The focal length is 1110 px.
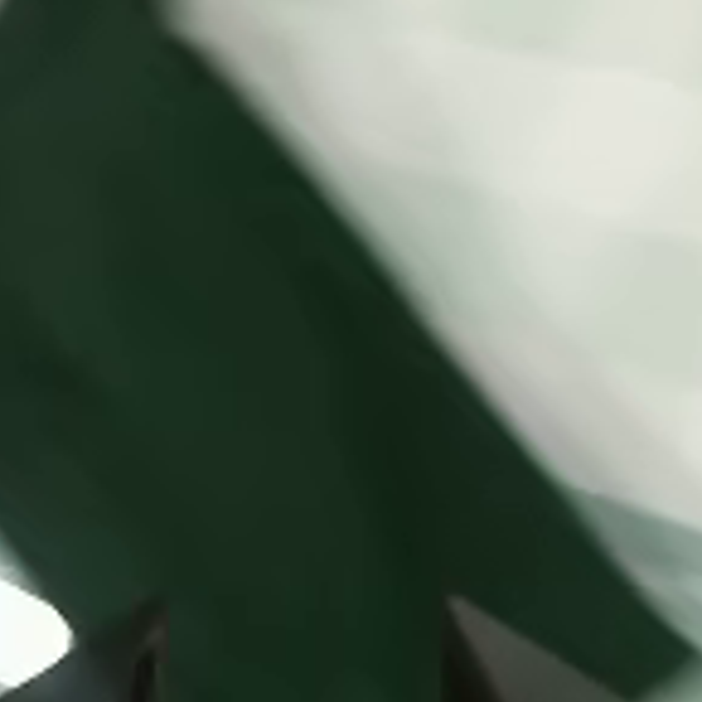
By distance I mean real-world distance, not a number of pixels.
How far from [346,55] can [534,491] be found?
0.147 m

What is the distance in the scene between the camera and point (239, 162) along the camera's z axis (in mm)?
374

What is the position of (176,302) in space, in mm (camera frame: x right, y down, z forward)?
(-62, -17, 393)

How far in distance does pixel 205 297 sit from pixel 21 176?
93 millimetres

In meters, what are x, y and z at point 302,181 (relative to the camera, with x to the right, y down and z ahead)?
(-0.016, -0.055, 0.365)

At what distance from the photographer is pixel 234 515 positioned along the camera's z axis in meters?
0.395

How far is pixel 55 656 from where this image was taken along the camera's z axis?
0.451 metres

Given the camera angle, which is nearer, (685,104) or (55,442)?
(685,104)

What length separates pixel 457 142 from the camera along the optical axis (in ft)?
1.110

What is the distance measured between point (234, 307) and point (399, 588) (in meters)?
0.111

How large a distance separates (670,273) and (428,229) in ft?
0.243

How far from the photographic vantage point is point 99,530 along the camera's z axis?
1.398 ft

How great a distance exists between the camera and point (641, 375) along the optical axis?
1.055 ft

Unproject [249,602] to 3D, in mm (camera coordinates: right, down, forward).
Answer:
(-37, 91, 396)

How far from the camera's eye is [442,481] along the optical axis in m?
0.357

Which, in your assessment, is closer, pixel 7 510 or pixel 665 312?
pixel 665 312

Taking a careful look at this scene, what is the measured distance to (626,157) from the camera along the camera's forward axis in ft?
1.034

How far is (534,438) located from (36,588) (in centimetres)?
22.7

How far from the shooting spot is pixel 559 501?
0.340 m

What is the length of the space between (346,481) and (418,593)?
4.4cm
